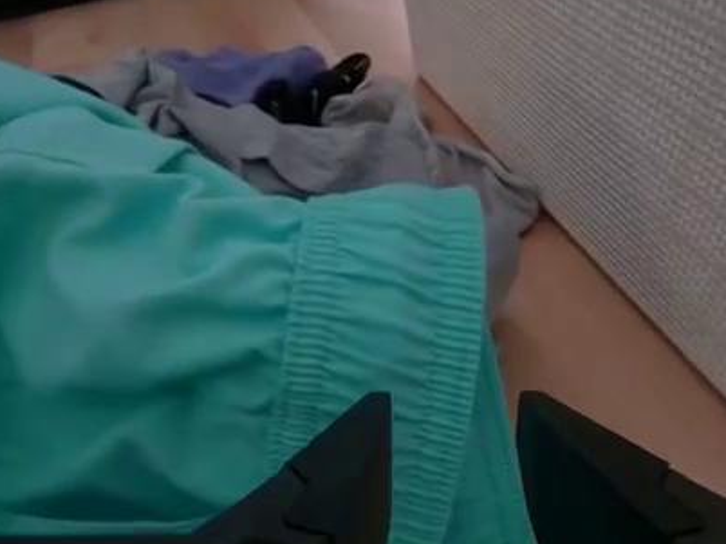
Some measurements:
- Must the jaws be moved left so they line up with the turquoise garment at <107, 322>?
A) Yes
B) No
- A)
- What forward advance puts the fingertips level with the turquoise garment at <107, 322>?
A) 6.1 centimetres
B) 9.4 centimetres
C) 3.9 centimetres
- C)
